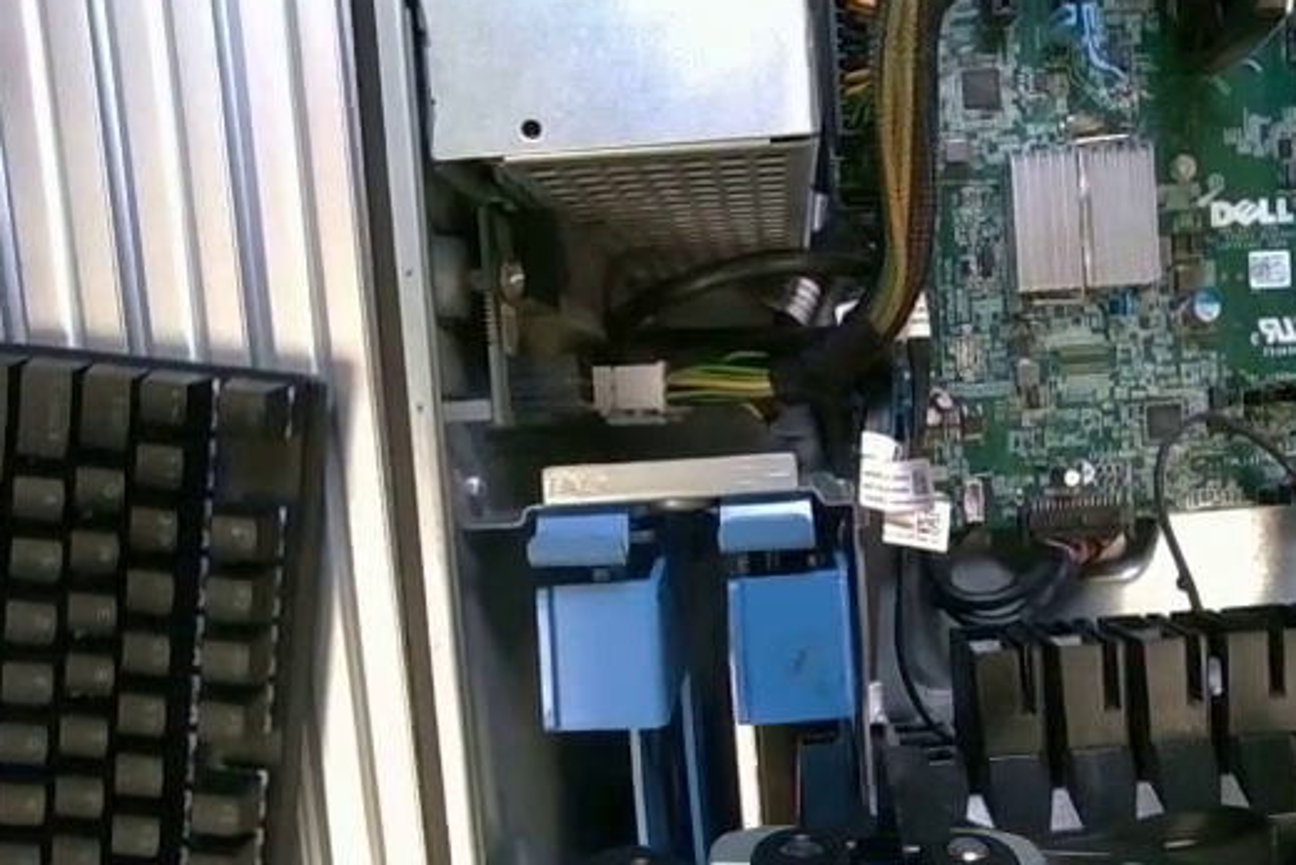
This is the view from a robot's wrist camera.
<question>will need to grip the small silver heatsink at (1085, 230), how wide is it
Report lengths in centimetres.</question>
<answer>4</answer>
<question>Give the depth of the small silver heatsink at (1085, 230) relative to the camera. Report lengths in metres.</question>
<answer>0.30</answer>
